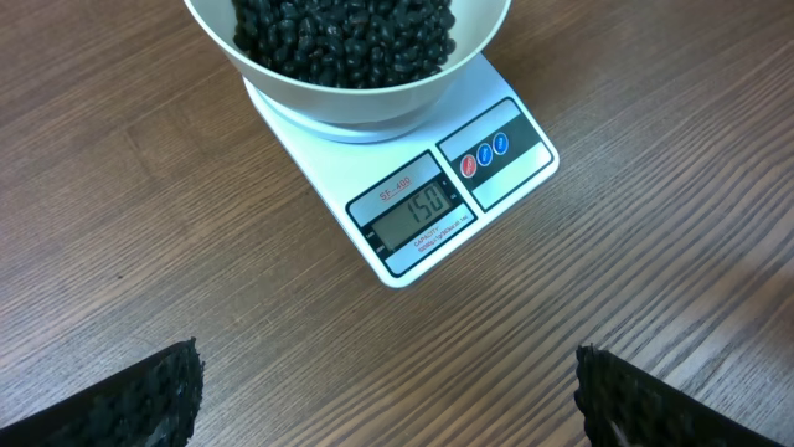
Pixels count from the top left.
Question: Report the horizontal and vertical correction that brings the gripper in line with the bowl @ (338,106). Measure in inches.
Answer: left: 1.1; up: 1.6

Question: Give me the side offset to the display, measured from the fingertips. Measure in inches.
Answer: right: 0.7

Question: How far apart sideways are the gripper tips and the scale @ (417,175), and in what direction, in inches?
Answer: right: 0.5

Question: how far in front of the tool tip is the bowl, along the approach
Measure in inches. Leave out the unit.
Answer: 4.6

